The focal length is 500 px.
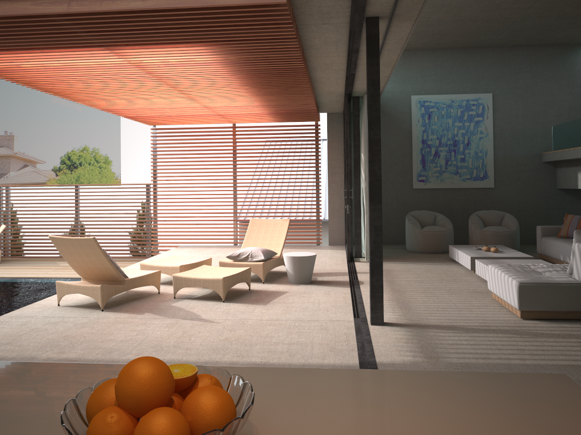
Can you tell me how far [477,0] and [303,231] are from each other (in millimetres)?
5875

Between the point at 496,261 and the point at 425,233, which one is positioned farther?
the point at 425,233

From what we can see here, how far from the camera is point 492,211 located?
1009 cm

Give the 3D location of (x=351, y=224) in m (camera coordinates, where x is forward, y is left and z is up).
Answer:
(9.20, -1.12, -0.12)

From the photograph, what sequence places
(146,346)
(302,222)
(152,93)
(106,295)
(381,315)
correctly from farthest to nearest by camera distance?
(302,222) → (152,93) → (106,295) → (381,315) → (146,346)

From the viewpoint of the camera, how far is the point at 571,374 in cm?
360

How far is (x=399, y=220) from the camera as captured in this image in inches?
437

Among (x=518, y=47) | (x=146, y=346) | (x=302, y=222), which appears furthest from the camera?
(x=302, y=222)

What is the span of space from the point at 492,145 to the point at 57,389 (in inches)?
432

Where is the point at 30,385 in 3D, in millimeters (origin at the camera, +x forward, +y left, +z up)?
(1159, 582, -376)

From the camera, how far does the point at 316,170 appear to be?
1126 cm

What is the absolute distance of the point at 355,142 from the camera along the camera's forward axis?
9080mm

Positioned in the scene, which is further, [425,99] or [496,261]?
[425,99]

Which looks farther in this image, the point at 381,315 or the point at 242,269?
the point at 242,269

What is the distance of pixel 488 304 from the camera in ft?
18.5

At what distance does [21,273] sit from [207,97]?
17.5 feet

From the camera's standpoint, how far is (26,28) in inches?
170

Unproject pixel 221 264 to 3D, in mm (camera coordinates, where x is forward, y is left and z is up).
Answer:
(7228, 978, -665)

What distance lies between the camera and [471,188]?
1091 cm

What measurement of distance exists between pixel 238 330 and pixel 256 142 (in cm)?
710

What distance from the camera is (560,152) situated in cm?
983

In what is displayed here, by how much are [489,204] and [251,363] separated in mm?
8447

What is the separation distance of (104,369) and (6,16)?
399 cm
